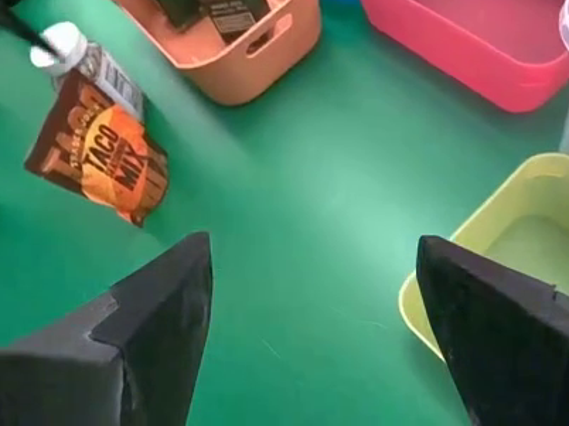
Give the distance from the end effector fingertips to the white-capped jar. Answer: 13.2 inches
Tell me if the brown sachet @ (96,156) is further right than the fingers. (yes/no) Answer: no
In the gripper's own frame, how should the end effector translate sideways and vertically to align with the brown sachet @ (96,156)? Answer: left by 5.6 inches and down by 1.9 inches
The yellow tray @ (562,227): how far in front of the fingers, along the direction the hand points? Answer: 6.5 inches
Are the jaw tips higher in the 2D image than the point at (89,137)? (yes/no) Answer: no
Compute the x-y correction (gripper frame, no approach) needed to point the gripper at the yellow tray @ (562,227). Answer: right by 6.8 inches and down by 3.0 inches
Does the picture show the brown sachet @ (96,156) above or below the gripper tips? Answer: above
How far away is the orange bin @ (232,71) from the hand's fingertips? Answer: 11.0 inches
